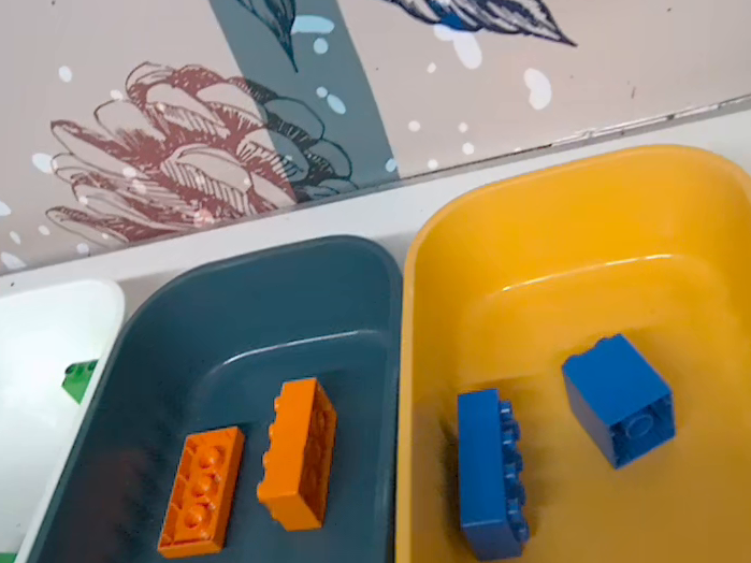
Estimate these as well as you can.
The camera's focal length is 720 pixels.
Which of the studs-up orange lego near (201,497) or the small blue lego near (617,386) could be slid right, as the camera sees it, without getting any closer to the other? -> The small blue lego.
In the horizontal range covered by the studs-up orange lego near (201,497) and the small blue lego near (617,386), is the small blue lego near (617,386) at the left or right end? -> Right.
